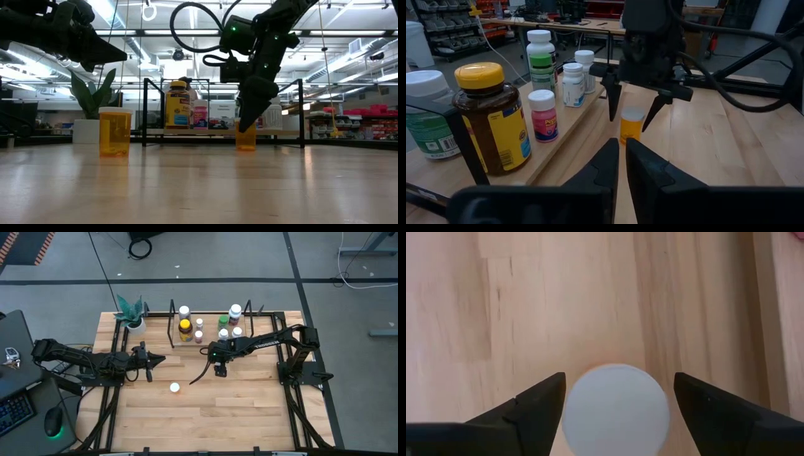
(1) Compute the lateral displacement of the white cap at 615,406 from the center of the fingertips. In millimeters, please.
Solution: 6 mm to the left
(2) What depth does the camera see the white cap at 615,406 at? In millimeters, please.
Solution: 80 mm
